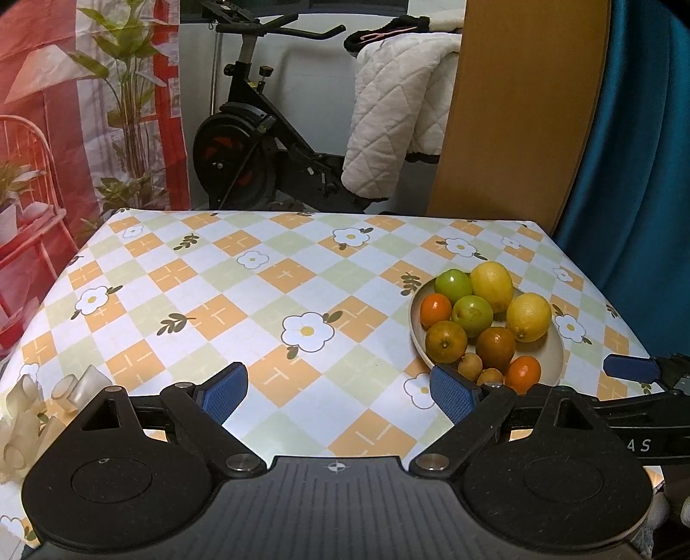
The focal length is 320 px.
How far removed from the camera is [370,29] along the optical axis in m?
0.929

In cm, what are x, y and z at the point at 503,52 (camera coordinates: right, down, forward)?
(32.9, -47.5, 44.5)

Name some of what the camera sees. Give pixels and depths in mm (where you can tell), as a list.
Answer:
- checked cloth (207,310): 352 mm
- white quilted blanket (392,125): 744 mm
- exercise bike (255,146): 1120 mm
- blue curtain (638,172)
- wooden board (522,107): 502 mm

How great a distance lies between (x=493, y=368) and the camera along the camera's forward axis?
0.284m

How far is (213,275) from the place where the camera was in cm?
39.7

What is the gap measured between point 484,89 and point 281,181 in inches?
35.84

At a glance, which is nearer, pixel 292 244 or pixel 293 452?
pixel 293 452

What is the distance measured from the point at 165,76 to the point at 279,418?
106.9 centimetres

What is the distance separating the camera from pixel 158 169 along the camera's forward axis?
35.84 inches

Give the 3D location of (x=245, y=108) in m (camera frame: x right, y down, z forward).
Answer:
(-0.353, -0.702, 1.059)

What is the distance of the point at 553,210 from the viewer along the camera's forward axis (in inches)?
23.66

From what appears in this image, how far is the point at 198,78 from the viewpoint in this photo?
1.187m

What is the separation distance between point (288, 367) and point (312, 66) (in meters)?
1.338

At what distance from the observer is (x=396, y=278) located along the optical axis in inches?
16.65

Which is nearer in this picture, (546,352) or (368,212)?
(546,352)

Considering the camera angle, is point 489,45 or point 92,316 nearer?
point 92,316

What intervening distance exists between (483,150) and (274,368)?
23.98 inches

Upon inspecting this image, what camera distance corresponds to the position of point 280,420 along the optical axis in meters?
0.261
